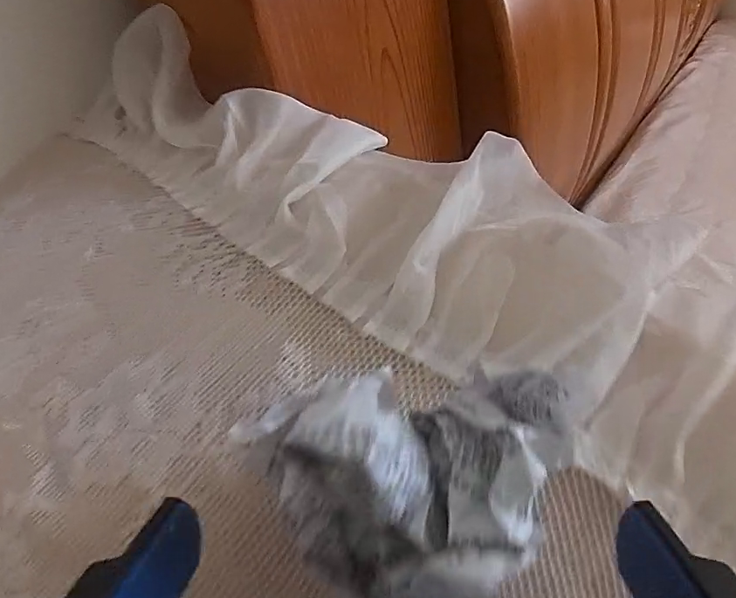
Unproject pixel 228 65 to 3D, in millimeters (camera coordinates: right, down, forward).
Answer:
(-64, -107, 224)

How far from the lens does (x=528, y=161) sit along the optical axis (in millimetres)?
191

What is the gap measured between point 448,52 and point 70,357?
266 millimetres

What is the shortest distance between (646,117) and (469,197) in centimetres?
73.4

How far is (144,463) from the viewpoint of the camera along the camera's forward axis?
143mm

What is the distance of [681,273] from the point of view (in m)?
0.16

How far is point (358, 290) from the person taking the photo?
167 mm

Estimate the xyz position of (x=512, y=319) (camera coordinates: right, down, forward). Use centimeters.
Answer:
(4.2, 0.6, 15.4)

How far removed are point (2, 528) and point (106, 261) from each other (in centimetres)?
10.7

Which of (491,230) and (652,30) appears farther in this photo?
(652,30)

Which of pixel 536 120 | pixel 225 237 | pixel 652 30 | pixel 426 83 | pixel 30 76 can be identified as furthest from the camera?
pixel 652 30

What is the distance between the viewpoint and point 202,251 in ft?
0.62

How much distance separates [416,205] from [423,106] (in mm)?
152

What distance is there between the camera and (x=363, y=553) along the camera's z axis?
0.291 ft

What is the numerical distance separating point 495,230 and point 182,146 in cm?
13.8

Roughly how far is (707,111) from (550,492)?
0.92 metres

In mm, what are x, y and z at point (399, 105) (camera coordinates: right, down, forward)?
(16, -109, 289)

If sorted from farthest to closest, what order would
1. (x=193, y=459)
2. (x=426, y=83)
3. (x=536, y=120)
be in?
(x=536, y=120) > (x=426, y=83) > (x=193, y=459)

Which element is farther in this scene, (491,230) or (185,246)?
(185,246)

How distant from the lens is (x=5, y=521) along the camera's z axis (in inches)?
5.22

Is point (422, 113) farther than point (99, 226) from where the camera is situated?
Yes

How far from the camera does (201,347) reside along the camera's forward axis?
0.540ft

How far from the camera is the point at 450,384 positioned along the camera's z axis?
0.15 m
